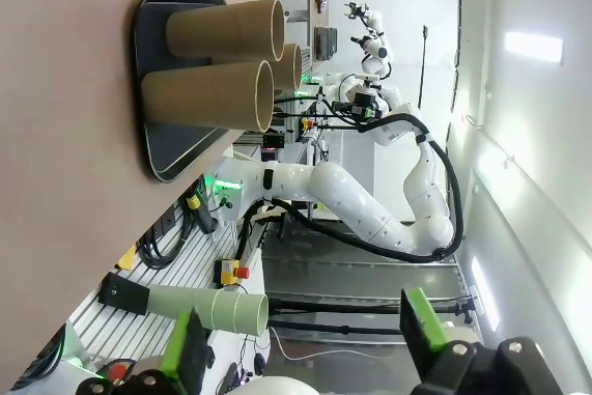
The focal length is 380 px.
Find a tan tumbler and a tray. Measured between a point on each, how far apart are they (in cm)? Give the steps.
Tan tumbler: pixel (227, 95), depth ≈ 40.0 cm
Tray: pixel (172, 146), depth ≈ 54.1 cm
Difference across the image ≈ 12.4 cm
Depth difference = 54.1 - 40.0 = 14.1 cm
Distance = √(difference across the image² + depth difference²) = √(12.4² + 14.1²) = 18.8 cm
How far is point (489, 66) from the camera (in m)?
3.84
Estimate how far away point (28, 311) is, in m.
0.25
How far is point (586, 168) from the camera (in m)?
2.08
